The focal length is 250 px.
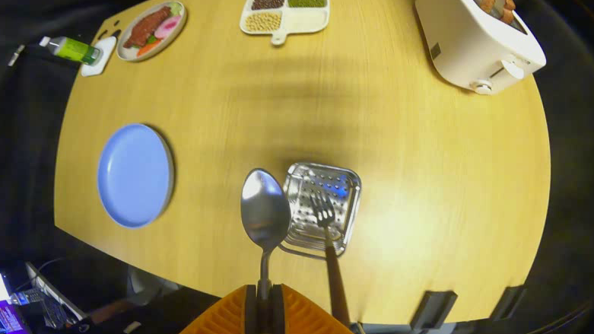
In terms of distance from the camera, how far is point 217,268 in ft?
1.15

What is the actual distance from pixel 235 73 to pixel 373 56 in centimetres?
21.8

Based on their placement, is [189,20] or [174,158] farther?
[189,20]

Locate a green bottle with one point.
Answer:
(71, 48)

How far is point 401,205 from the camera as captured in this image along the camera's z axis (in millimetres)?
302

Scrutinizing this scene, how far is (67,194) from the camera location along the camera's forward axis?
1.530 feet

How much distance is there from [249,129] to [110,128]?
0.35 meters

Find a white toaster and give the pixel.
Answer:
(478, 33)

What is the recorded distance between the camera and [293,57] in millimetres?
355

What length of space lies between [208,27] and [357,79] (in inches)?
12.65

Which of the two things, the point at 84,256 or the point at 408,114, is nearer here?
the point at 408,114

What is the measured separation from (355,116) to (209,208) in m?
0.27

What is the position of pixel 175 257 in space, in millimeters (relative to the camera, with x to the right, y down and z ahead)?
(-210, 179, 369)

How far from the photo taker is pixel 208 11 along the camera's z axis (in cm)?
41.2

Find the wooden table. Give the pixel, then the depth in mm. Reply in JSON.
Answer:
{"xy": [443, 196], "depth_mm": 290}

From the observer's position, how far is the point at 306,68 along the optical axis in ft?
1.14

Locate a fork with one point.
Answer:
(328, 234)

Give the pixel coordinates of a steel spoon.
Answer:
(265, 211)

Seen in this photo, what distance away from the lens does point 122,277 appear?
1229mm

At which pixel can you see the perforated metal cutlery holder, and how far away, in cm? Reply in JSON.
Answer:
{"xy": [341, 181], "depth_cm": 30.8}

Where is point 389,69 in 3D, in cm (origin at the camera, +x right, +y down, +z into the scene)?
(13.6, -16.3, 32.0)

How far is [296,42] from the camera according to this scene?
357 millimetres

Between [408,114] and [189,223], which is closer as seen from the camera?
[408,114]
